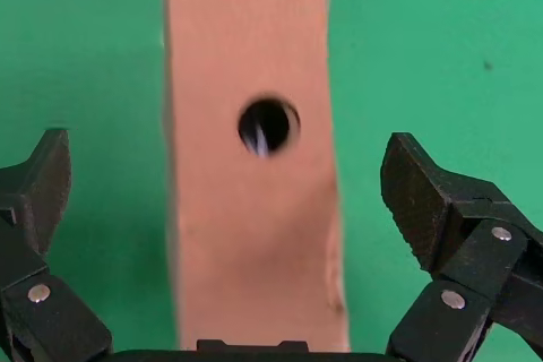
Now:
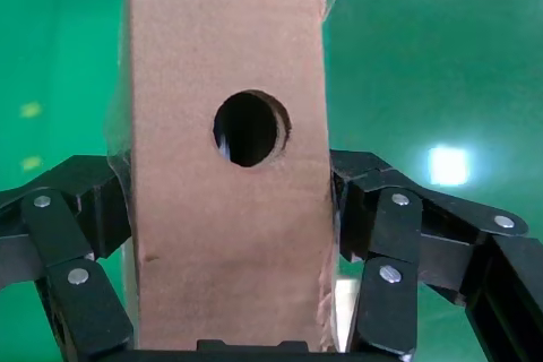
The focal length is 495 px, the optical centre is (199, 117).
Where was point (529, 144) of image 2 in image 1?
out of view
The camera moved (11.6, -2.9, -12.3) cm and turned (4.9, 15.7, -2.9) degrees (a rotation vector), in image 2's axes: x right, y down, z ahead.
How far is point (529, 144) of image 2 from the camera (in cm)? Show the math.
Same point in image 1: out of view, so can't triangulate
Depth by eye ≈ 65.1 cm
